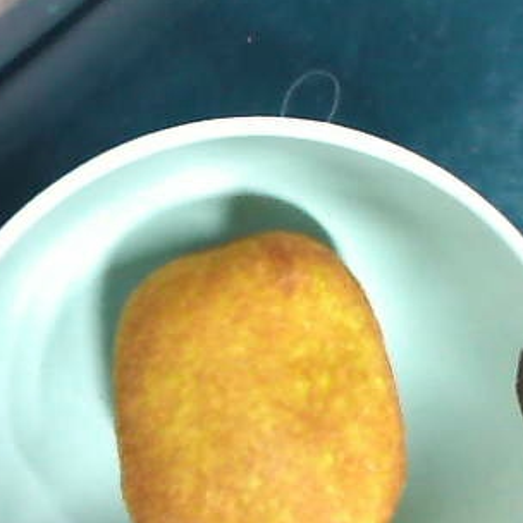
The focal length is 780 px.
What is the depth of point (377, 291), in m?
0.184
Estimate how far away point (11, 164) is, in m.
0.193
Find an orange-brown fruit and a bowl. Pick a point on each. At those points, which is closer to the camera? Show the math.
Orange-brown fruit: pixel (260, 406), depth ≈ 14.4 cm
Bowl: pixel (14, 338), depth ≈ 16.7 cm
Comparison: 14.4 < 16.7
Closer to the camera: orange-brown fruit
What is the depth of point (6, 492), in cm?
16.0
